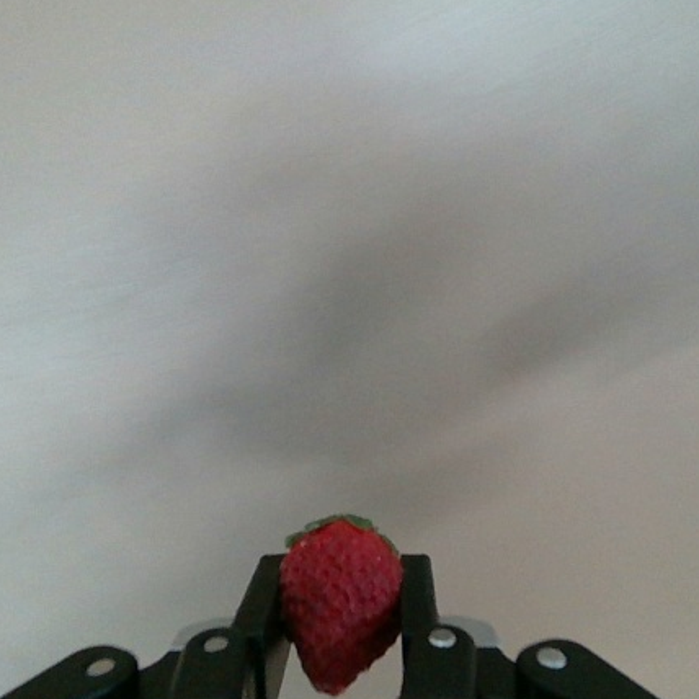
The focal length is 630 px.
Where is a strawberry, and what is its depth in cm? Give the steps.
Pixel: (340, 567)
Endpoints: (341, 515), (341, 691)
Size in the image = 691 - 515 = 176 px
Physical size: about 3.7 cm
Distance = focal length * physical size / size in the image = 630 * 3.7 / 176 = 13.2 cm
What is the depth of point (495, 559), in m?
0.264
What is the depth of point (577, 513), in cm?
25.1
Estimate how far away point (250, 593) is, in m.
0.139
